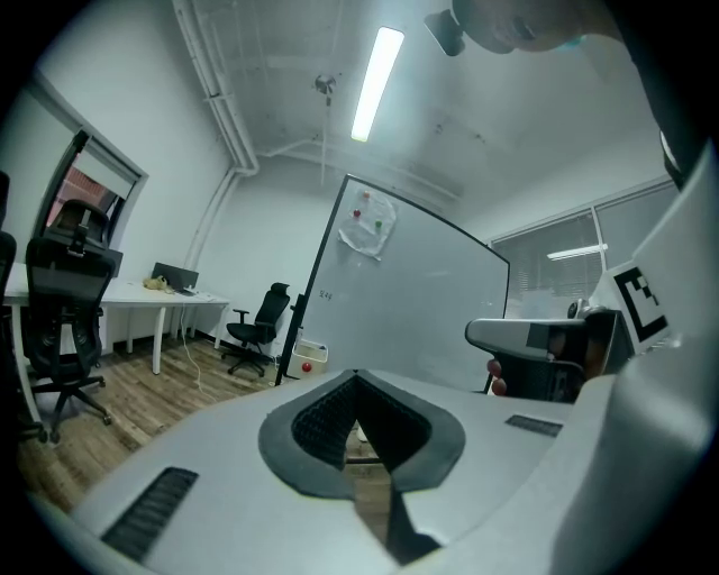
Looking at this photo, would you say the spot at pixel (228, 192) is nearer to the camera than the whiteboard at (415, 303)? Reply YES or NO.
NO.
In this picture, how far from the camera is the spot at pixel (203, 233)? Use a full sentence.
From the viewpoint of this photo, the spot at pixel (203, 233) is 6.3 feet away.
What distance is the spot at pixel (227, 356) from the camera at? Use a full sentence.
The camera sees the spot at pixel (227, 356) at a depth of 6.5 feet.
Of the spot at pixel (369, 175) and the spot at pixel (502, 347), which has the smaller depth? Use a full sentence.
For the spot at pixel (369, 175) versus the spot at pixel (502, 347), closer to the camera is the spot at pixel (502, 347).
